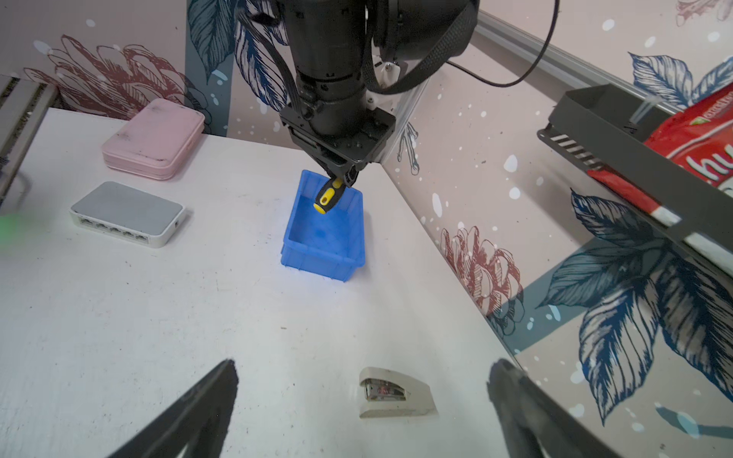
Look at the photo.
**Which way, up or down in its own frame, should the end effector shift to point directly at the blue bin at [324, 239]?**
Down.

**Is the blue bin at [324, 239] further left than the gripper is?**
Yes.

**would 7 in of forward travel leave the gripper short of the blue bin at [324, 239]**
Yes.

